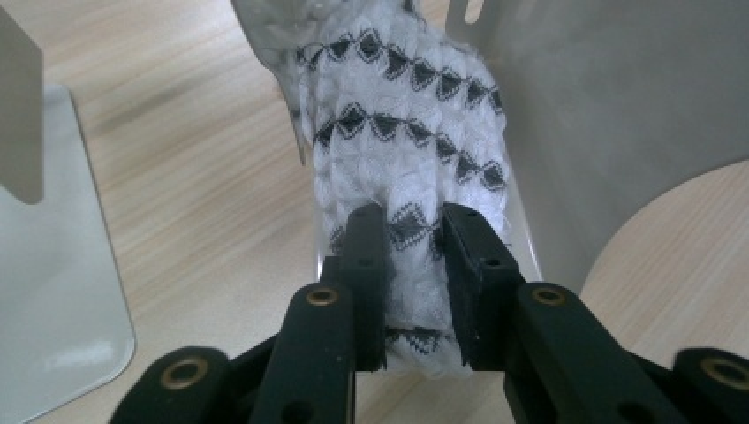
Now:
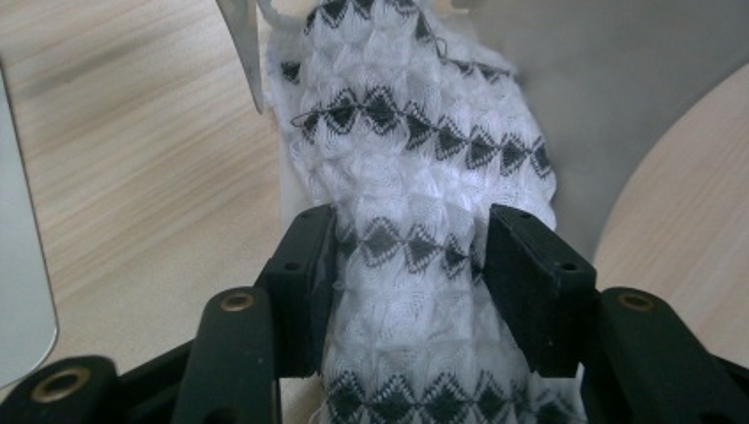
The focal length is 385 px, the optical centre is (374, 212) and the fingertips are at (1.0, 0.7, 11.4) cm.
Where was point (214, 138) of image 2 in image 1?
[259, 175]
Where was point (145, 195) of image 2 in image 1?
[201, 226]
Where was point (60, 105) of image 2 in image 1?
[125, 142]
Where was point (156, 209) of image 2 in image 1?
[211, 239]
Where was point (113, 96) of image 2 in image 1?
[170, 134]
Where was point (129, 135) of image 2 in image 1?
[186, 171]
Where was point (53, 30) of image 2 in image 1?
[116, 72]
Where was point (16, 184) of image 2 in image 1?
[94, 214]
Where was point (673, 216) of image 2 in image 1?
[654, 257]
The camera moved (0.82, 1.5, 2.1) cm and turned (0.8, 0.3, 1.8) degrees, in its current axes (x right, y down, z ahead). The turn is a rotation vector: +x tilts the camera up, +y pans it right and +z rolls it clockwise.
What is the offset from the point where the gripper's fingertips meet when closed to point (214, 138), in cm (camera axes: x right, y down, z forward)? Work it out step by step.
Same point in image 1: (259, 175)
Lens distortion: small
With the camera's turn undone = (259, 175) rotated by (-0.8, -0.3, -1.8) degrees = (256, 184)
Shift in y = 184 − 138 = 46 px
Pixels from centre = 184 − 212 = -28 px
Depth = (focal length × move down − pixels from centre × move ahead) / shift = (385 × 1.5 − (-28) × 2.1) / 46 = (577.5 − (-58.8)) / 46 = 636.3 / 46 = 13.8 cm
Right of the camera = (x − centre x) × depth / focal length = (214 − 374) × 13.8 / 385 = -5.7 cm
Down from the camera = (y − centre y) × depth / focal length = (138 − 212) × 13.8 / 385 = -2.7 cm
Offset = (right, down, depth) − fingertips = (-5.7, -2.7, 13.8) − (1.0, 0.7, 11.4) = (-6.7, -3.4, 2.4) cm
Is that point where the fingertips would close? no
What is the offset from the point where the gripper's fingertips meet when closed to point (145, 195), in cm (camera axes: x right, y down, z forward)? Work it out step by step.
Same point in image 1: (201, 226)
Lens distortion: small
With the camera's turn undone = (201, 226) rotated by (-0.8, -0.3, -1.8) degrees = (199, 237)
Shift in x = 199 − 145 = 54 px
Pixels from centre = 199 − 374 = -175 px
Depth = (focal length × move right − pixels from centre × move ahead) / shift = (385 × 0.82 − (-175) × 2.1) / 54 = (315.7 − (-367.5)) / 54 = 683.2 / 54 = 12.7 cm
Right of the camera = (x − centre x) × depth / focal length = (145 − 374) × 12.7 / 385 = -7.6 cm
Down from the camera = (y − centre y) × depth / focal length = (195 − 212) × 12.7 / 385 = -0.6 cm
Offset = (right, down, depth) − fingertips = (-7.6, -0.6, 12.7) − (1.0, 0.7, 11.4) = (-8.6, -1.3, 1.3) cm
Is that point where the fingertips would close? no
